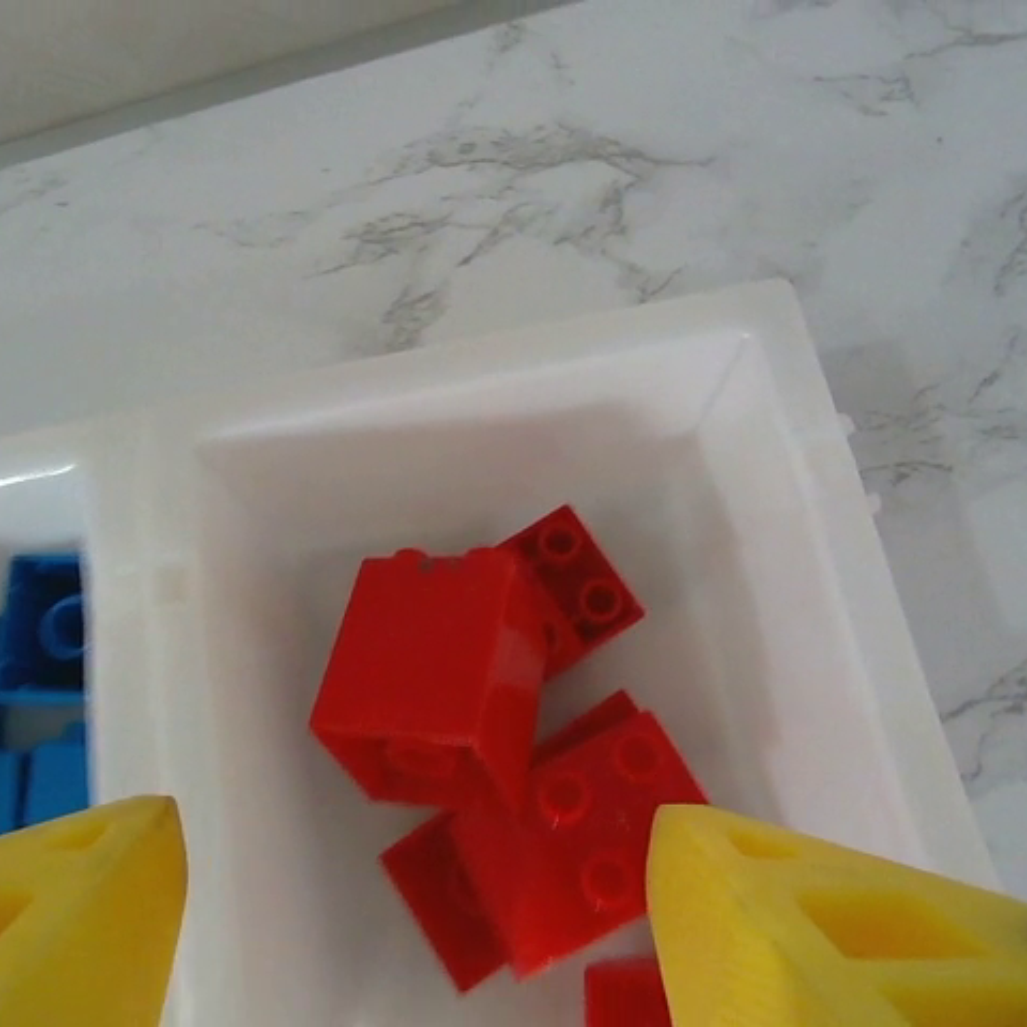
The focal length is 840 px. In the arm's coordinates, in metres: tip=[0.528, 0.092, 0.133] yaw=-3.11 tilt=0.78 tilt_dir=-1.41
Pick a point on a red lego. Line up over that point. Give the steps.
Red lego: at (424, 711)
Spot straight below the gripper: (467, 836)
Error right in the image ≈ -0.005 m
Error up in the image ≈ 0.020 m
Image right, in the arm's axes = (cos(yaw), sin(yaw)) = (cos(-3.11), sin(-3.11)) = (-1.000, -0.032)
Image up, in the arm's axes = (-sin(yaw), cos(yaw)) = (0.032, -1.000)
Move = error right × image right + error up × image up = -0.005 × (-1.000, -0.032) + 0.020 × (0.032, -1.000) = (0.006, -0.020) m
Goal = tip + move = (0.528, 0.092) + (0.006, -0.020) = (0.534, 0.072) m
Distance to move = √(0.006² + (-0.020)²) = 0.021 m
Lined up to begin with (within 0.02 m)? 0.021 ≥ 0.02, so no
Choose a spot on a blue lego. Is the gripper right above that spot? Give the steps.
Blue lego: at (39, 632)
Spot straight below the gripper: (467, 836)
Error right in the image ≈ -0.093 m
Error up in the image ≈ 0.040 m
Image right, in the arm's axes = (cos(yaw), sin(yaw)) = (cos(-3.11), sin(-3.11)) = (-1.000, -0.032)
Image up, in the arm's axes = (-sin(yaw), cos(yaw)) = (0.032, -1.000)
Move = error right × image right + error up × image up = -0.093 × (-1.000, -0.032) + 0.040 × (0.032, -1.000) = (0.094, -0.037) m
Goal = tip + move = (0.528, 0.092) + (0.094, -0.037) = (0.622, 0.055) m
Distance to move = √(0.094² + (-0.037)²) = 0.101 m
Lined up (within 0.02 m)? 0.101 ≥ 0.02, so no
